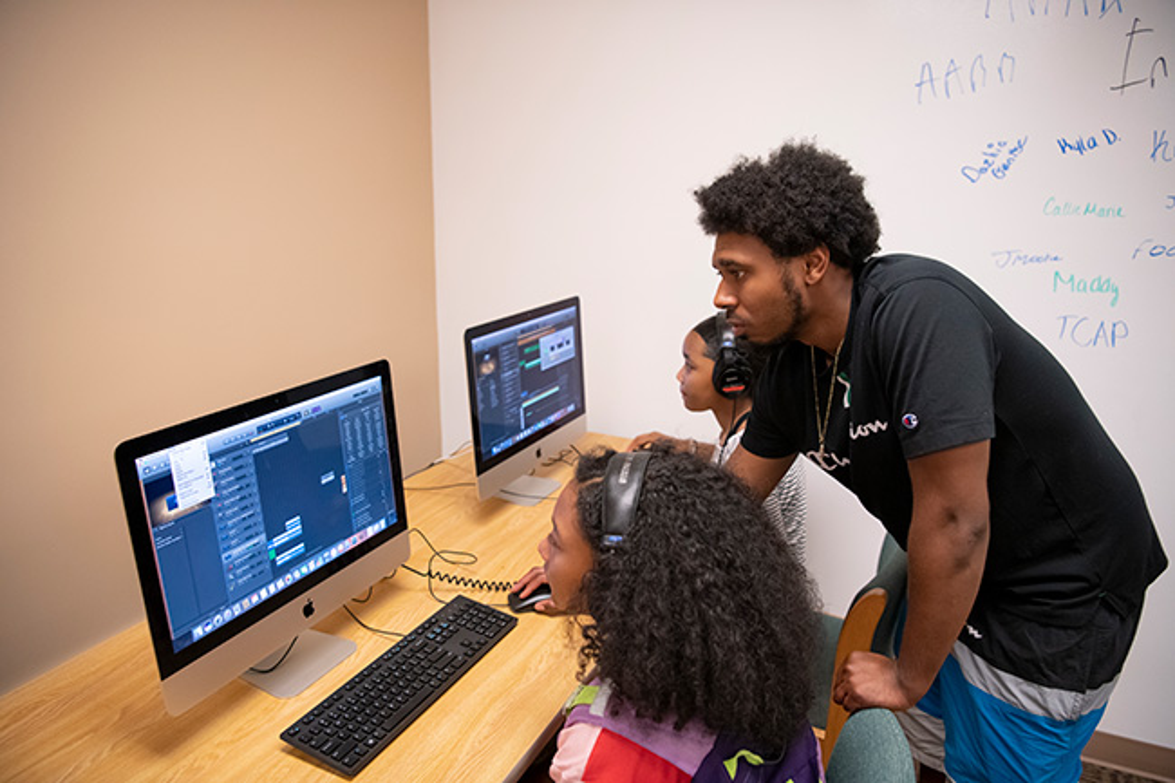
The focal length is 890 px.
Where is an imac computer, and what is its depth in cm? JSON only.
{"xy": [263, 532], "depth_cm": 131.6}
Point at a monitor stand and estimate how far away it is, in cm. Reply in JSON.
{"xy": [300, 664], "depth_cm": 142.6}
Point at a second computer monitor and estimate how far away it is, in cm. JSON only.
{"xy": [525, 396], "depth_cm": 201.8}
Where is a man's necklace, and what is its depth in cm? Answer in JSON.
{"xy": [817, 398], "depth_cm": 146.4}
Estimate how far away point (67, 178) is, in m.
1.58
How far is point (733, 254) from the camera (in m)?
1.36
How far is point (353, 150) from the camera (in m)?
2.21
